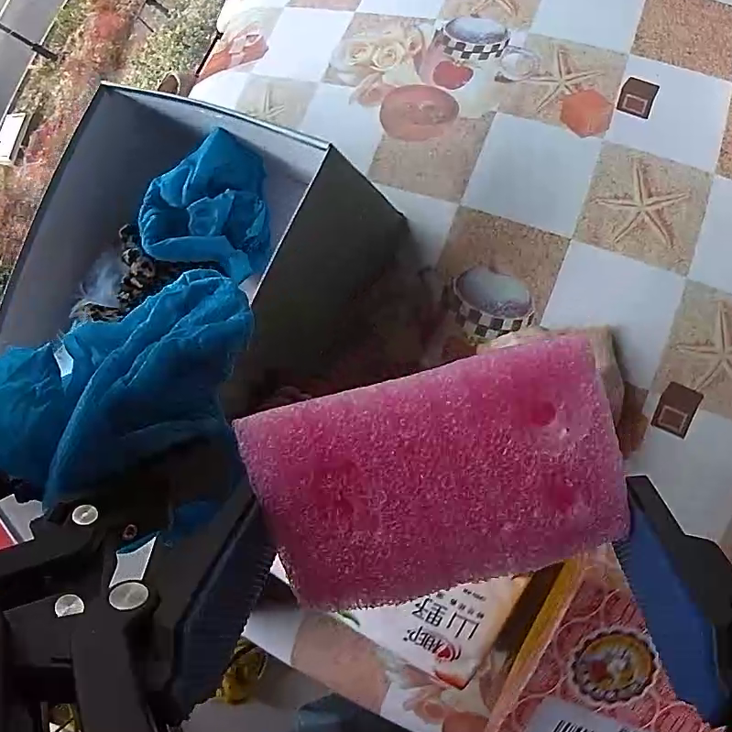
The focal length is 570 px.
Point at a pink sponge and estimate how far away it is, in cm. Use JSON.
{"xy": [440, 460], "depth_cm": 10.1}
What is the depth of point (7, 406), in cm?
11.5
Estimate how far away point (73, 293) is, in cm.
34.1
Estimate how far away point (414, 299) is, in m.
0.316
